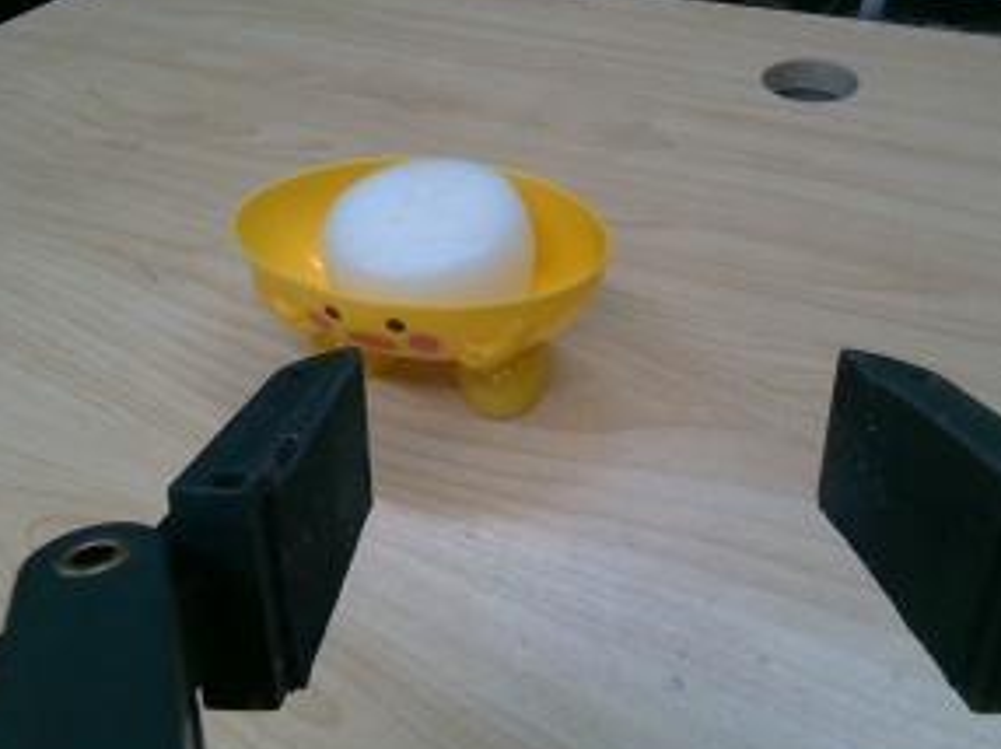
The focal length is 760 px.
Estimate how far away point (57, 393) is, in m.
0.28
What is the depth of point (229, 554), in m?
0.07
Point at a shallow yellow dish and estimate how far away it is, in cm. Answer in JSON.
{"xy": [488, 334], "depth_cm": 22.0}
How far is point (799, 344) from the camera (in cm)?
27.0
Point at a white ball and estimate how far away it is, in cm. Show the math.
Pixel: (428, 243)
Edge pixels: (323, 231), (530, 231)
Size in the image = 530 - 323 = 207 px
Physical size ≈ 6.2 cm
Distance from the camera = focal length × physical size / size in the image = 760 × 6.2 / 207 = 22.8 cm
